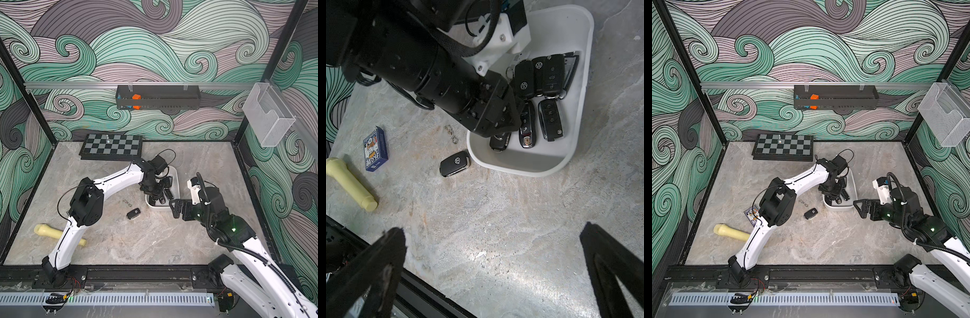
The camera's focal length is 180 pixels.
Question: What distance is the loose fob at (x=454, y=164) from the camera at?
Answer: 36.0 cm

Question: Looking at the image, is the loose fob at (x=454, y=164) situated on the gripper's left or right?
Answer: Left

